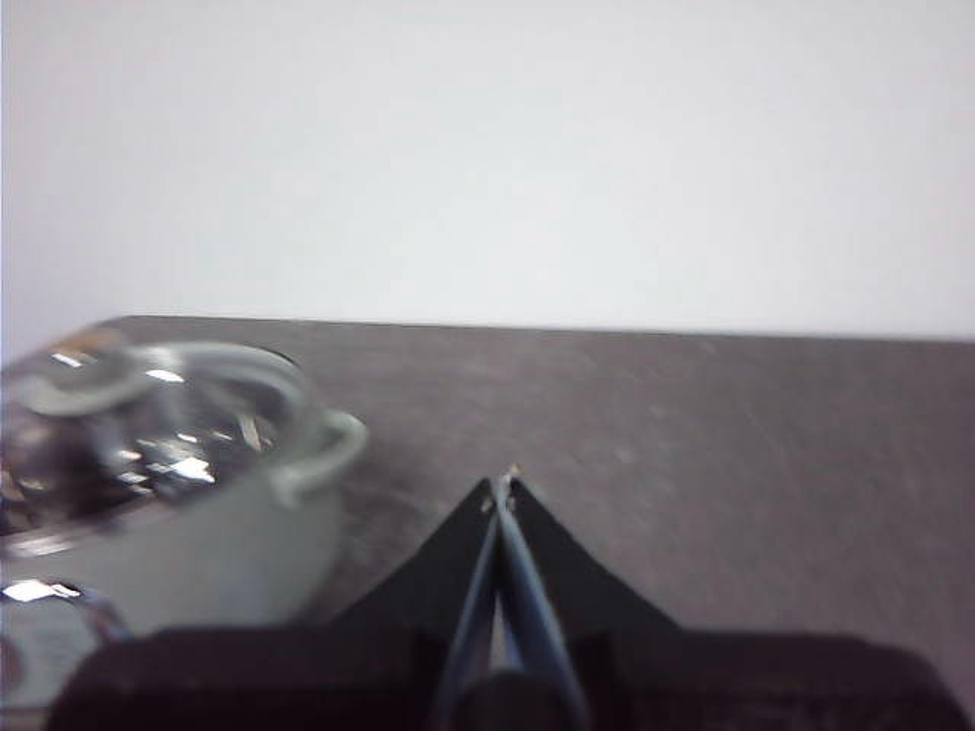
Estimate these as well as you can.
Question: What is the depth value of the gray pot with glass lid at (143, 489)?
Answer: About 50.5 centimeters.

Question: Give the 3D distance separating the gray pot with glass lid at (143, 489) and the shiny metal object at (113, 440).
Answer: About 4.5 centimeters.

